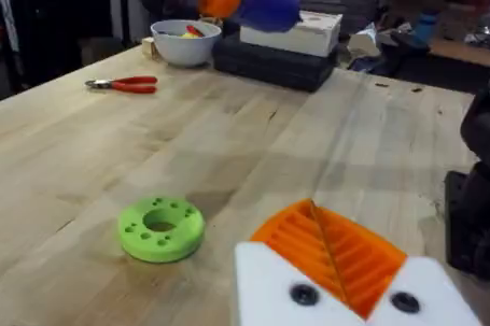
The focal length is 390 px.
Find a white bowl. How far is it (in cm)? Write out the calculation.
Location: (184, 52)
Endpoints: (155, 43), (213, 43)
Size in the image = 213 - 155 = 58 px
Actual size ≈ 12.2 cm
Distance from the camera = focal length * actual size / size in the image = 390 * 12.2 / 58 = 82.0 cm
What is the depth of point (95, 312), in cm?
33.8
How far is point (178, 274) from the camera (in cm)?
37.7
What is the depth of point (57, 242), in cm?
40.3
